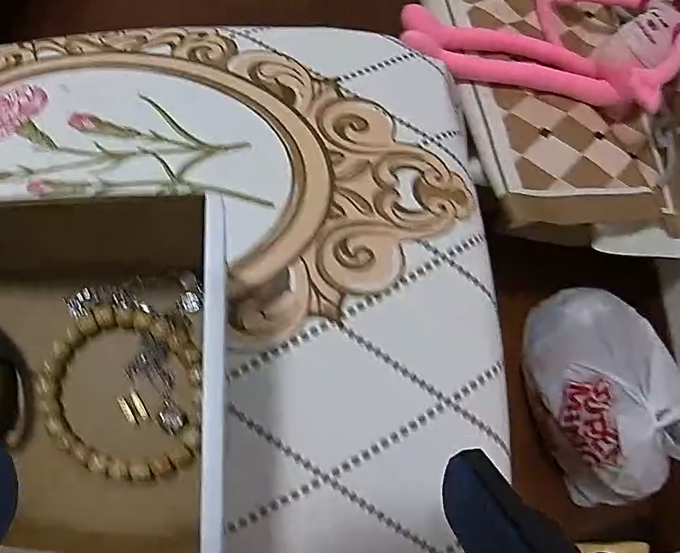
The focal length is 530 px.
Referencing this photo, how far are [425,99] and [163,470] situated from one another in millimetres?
230

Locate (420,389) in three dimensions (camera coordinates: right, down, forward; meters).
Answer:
(0.036, 0.048, 0.225)

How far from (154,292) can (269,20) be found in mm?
821

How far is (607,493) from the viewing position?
1.887 ft

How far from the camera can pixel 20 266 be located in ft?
0.65

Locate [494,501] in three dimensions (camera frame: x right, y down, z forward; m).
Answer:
(0.032, 0.042, 0.094)

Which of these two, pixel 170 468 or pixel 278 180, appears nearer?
pixel 170 468

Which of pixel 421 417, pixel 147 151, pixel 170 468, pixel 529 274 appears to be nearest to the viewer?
pixel 170 468

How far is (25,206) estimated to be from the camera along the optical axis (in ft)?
0.52

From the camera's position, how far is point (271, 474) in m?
0.20

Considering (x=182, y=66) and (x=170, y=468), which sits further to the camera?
(x=182, y=66)

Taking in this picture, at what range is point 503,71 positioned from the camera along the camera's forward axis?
0.60 metres

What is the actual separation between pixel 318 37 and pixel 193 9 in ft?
2.37

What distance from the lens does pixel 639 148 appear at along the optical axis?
0.62 meters

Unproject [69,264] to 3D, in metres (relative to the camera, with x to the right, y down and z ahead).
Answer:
(-0.112, -0.006, 0.201)

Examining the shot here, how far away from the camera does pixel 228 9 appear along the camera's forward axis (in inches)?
34.72

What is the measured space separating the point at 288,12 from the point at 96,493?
3.018 ft

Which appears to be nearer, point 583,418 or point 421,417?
point 421,417

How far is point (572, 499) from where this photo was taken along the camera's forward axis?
2.096 ft

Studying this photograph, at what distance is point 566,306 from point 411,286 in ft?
1.63

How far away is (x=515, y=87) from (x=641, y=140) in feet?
0.66

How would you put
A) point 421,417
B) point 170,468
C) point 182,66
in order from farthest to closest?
point 182,66 > point 421,417 > point 170,468

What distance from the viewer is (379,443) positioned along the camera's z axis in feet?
0.70
